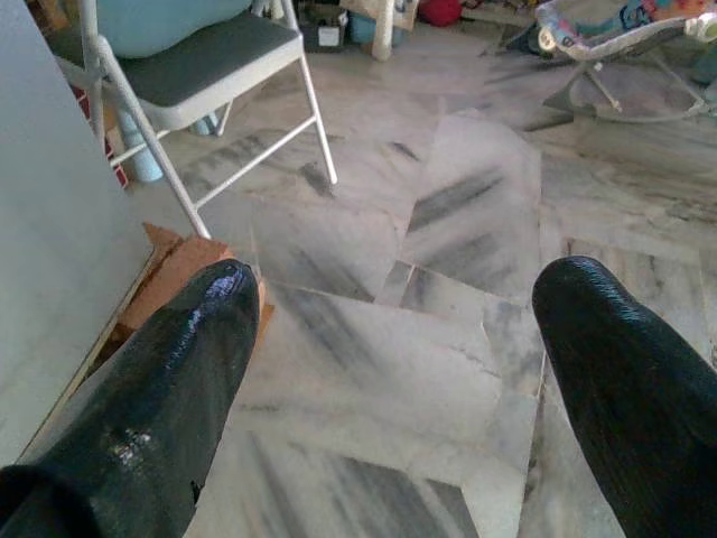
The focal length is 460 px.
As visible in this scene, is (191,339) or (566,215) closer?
(191,339)

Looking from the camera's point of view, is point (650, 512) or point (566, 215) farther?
point (566, 215)

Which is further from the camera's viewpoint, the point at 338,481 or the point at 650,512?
the point at 338,481

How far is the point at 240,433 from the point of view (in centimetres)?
79.9

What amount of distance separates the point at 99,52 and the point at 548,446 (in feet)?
3.157

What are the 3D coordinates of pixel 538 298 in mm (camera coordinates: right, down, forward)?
(40, 7, 100)

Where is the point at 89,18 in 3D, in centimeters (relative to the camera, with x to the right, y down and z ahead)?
(-37.4, -34.4, 62.6)

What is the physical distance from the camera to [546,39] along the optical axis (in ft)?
4.747

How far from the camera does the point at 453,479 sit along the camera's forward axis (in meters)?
0.757

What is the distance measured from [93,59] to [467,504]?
91.3cm

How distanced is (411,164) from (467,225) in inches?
10.83

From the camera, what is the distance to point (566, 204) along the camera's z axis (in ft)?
3.901

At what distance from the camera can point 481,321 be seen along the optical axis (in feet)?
3.117

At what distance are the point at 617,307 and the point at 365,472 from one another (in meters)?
0.766

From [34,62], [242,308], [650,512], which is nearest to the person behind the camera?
[650,512]

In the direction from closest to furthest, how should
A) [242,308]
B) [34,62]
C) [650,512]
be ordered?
[650,512] < [242,308] < [34,62]

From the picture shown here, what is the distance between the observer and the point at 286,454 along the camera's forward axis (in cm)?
77.9

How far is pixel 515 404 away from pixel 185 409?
34.21 inches

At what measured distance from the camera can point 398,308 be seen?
968mm

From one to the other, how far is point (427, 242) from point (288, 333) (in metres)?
0.400

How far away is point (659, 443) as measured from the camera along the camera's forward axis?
2.49 inches

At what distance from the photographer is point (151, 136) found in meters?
0.755

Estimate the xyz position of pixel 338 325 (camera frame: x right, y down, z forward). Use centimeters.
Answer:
(-4.0, 12.4, 94.0)
